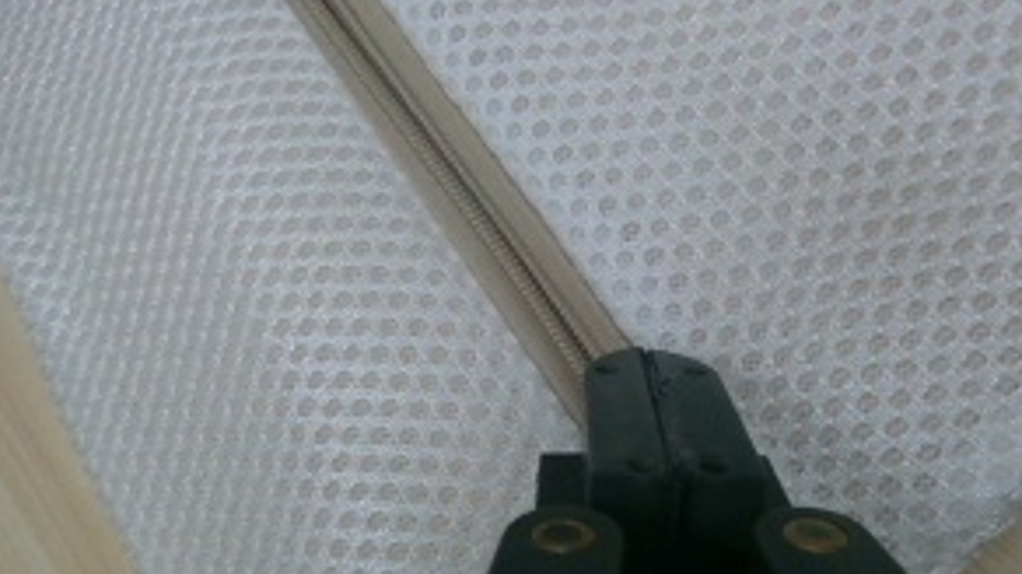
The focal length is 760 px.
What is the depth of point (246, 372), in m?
0.131
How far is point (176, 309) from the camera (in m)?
0.136
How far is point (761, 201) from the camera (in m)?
0.113
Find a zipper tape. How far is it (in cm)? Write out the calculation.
Pixel: (435, 145)
Opposite edges: (416, 187), (482, 141)
Apparent size = √((482 − 416)² + (187 − 141)²) = 80 px
Real size ≈ 1.4 cm
Distance from the camera = focal length × real size ÷ apparent size = 760 × 1.4 ÷ 80 = 13.3 cm
